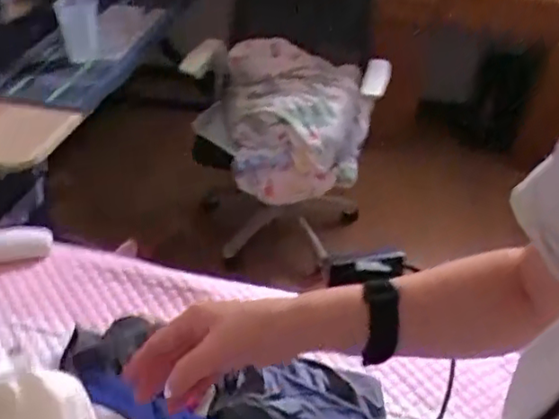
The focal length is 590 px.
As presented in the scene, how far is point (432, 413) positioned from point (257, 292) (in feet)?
1.205

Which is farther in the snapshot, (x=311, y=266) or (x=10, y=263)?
(x=311, y=266)

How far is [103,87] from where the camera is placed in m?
1.402

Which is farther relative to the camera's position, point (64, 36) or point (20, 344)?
point (64, 36)

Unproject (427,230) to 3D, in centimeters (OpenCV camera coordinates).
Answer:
(52.3, 7.5, 210.3)

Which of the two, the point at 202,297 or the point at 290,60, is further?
the point at 290,60

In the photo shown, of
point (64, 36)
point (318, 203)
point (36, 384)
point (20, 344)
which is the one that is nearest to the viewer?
point (36, 384)

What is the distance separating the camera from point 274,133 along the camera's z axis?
1710 mm

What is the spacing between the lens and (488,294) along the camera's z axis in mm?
470

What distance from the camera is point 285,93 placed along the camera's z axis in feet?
5.559

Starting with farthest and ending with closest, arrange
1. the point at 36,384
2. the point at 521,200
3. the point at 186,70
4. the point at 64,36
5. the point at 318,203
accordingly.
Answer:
the point at 318,203 > the point at 186,70 > the point at 64,36 > the point at 36,384 > the point at 521,200

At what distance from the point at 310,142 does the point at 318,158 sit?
0.160 feet

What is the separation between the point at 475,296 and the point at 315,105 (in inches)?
49.05

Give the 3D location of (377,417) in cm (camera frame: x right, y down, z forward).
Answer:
(14.1, 30.1, 86.0)

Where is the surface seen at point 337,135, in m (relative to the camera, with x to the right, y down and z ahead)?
(0.161, -0.205, 1.648)

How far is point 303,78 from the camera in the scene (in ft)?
5.681

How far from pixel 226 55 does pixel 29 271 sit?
3.252 feet

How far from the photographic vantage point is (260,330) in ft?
1.554

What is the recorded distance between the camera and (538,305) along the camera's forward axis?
1.545ft

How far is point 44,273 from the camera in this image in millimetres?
1069

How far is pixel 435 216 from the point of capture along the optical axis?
2.069 metres

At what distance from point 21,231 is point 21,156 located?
0.737 feet

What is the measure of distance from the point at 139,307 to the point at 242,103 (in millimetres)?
841
